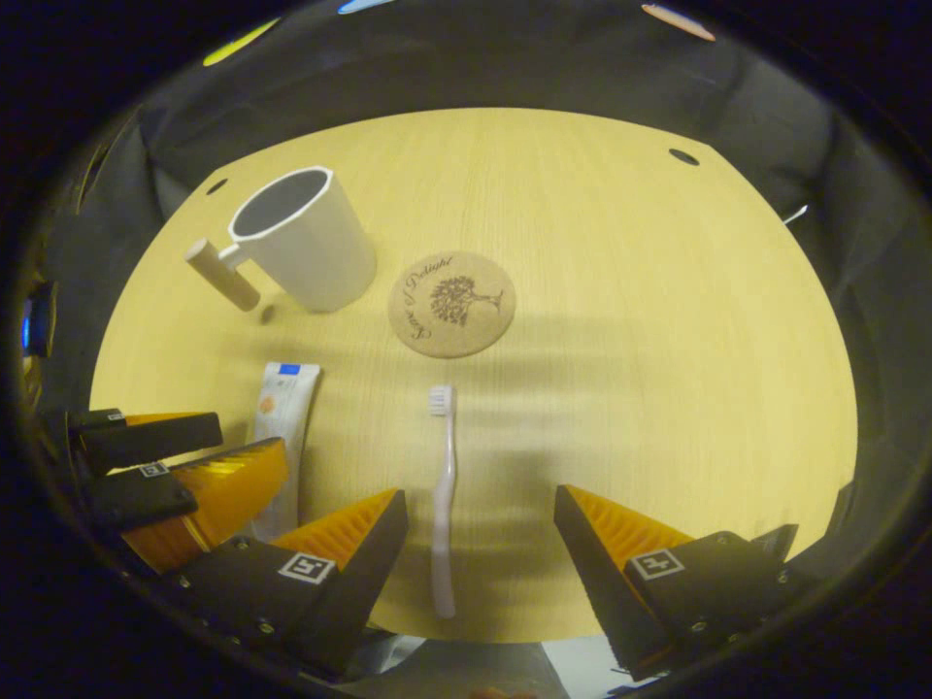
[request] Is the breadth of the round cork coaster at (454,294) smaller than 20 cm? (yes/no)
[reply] Yes.
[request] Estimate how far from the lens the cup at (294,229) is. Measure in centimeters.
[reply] Somewhere near 15.3 cm.
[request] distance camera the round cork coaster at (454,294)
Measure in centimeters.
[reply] Estimated at 24.6 cm.
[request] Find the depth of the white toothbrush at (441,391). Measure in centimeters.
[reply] Looks like 22.3 cm.
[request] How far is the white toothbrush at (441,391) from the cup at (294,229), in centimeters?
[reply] Approximately 15.9 cm.
